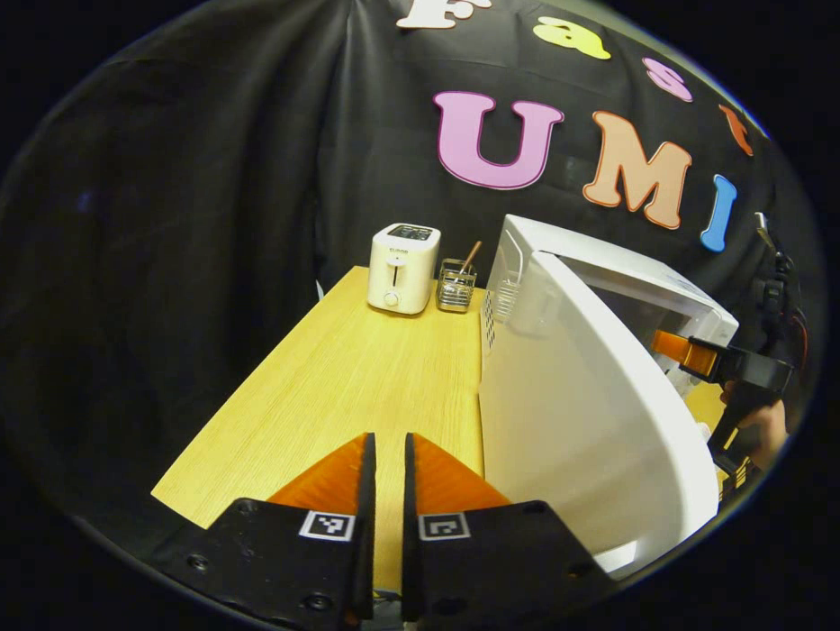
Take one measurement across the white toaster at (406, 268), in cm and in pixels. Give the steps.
Real size ≈ 12.4 cm
Opposite edges: (369, 263), (433, 273)
Size in pixels = √((433 − 369)² + (273 − 263)²) = 65 px
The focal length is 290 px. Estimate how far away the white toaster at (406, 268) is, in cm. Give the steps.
Depth = focal length × real size / size in pixels = 290 × 12.4 / 65 = 55.3 cm
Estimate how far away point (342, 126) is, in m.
0.603
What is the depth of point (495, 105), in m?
0.499
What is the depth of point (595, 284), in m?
0.274
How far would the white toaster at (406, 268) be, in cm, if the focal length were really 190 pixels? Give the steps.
Depth = focal length × real size / size in pixels = 190 × 12.4 / 65 = 36.2 cm
